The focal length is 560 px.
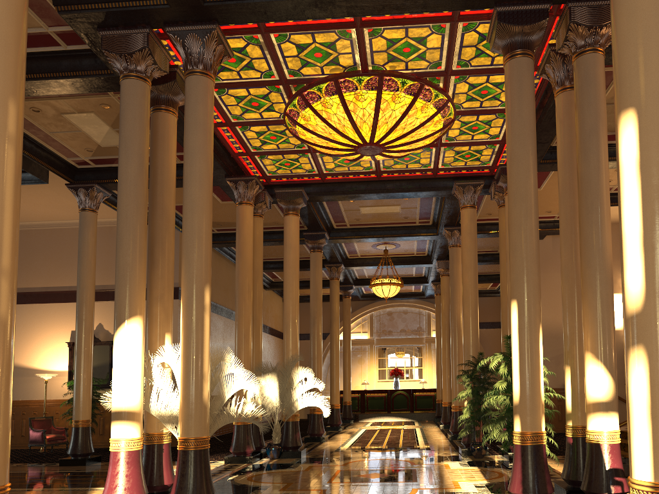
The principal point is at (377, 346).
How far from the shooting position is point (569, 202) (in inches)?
288

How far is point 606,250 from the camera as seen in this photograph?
21.0ft

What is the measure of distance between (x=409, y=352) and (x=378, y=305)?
2.89 metres

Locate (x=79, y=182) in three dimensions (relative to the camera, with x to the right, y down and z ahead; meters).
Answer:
(-6.29, -3.49, 11.87)

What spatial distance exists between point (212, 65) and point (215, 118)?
9.51ft

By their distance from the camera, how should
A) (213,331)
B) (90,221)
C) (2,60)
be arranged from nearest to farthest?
1. (2,60)
2. (90,221)
3. (213,331)

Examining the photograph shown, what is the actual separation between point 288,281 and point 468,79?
5.64 m

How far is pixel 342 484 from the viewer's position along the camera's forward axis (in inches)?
334

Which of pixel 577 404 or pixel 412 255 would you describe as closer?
pixel 577 404

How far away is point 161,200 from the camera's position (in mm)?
7650

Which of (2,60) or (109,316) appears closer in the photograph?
(2,60)

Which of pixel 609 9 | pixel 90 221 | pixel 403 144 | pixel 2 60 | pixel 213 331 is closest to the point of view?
pixel 2 60

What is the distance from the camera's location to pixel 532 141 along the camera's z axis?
6.57 meters

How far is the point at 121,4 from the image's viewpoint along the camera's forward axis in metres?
6.48

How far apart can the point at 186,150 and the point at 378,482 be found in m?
5.39

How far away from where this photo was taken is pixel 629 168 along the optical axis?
10.2ft

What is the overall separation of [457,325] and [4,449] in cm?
1299

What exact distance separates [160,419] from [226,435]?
11.9 meters

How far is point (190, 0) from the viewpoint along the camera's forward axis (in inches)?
251

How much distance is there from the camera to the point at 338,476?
9236 mm

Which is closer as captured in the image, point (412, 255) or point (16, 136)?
point (16, 136)

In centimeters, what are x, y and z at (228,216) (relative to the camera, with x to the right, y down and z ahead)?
(-399, -354, 1522)

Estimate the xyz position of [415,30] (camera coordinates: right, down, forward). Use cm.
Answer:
(50, -420, 744)
